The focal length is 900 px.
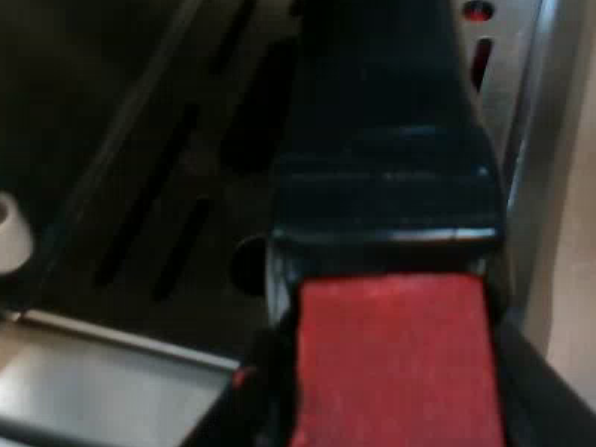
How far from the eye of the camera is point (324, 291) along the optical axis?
0.095m

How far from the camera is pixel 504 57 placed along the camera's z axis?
27.8cm

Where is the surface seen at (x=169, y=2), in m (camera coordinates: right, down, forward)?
(-0.040, -0.070, 0.286)

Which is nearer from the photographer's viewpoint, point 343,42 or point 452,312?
point 452,312

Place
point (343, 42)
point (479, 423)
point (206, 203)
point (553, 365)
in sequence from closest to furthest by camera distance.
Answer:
point (479, 423) < point (343, 42) < point (206, 203) < point (553, 365)

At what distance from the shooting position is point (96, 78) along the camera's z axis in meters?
0.251

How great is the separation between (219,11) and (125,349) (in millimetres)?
125

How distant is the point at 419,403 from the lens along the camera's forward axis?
0.281ft

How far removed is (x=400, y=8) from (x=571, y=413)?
0.060 meters

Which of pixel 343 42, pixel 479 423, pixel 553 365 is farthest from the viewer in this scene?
pixel 553 365

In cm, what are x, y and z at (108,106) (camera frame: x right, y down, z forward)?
(-5.4, -3.3, 26.1)

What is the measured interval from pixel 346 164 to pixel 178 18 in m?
0.205

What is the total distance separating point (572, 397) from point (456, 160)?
0.093ft

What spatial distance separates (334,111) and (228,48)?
18.5cm

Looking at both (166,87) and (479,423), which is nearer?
(479,423)

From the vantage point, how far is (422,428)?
0.084 meters

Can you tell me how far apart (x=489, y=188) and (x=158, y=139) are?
0.591 ft

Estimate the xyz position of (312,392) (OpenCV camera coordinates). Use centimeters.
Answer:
(0.1, 1.6, 8.7)

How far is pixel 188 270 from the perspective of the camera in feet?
0.781

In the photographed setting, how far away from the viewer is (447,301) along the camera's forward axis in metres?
0.093

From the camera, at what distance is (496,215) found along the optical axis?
96 millimetres

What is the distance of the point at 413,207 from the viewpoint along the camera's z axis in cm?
9.7

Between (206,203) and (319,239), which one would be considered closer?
(319,239)
